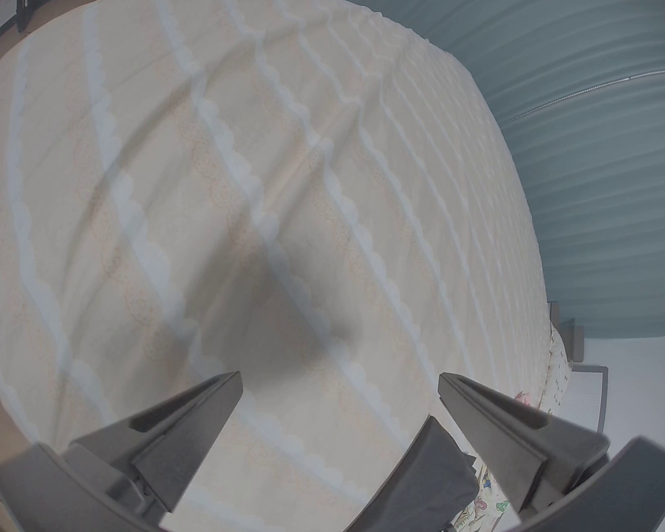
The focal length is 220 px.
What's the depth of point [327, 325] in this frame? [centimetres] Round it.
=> 16 centimetres
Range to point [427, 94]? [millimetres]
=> 308 millimetres
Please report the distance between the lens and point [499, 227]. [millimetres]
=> 417 millimetres
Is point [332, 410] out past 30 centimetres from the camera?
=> no
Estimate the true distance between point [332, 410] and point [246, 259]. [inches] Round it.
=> 5 inches
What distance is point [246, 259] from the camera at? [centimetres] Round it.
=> 13 centimetres
